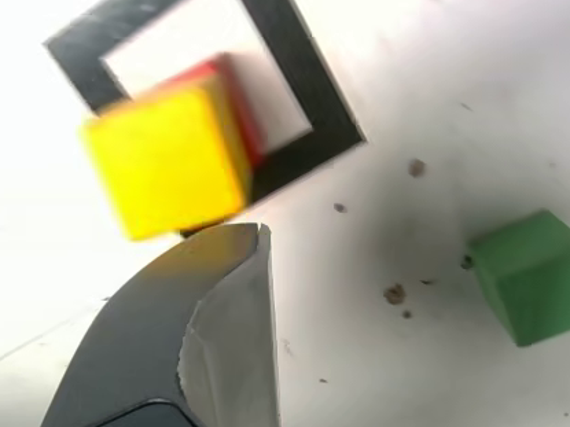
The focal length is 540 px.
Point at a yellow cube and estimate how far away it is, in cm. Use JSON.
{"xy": [168, 158], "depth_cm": 16.1}
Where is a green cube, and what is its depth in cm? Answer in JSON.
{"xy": [539, 278], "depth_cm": 22.0}
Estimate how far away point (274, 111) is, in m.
0.23
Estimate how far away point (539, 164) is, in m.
0.24
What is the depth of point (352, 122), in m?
0.23
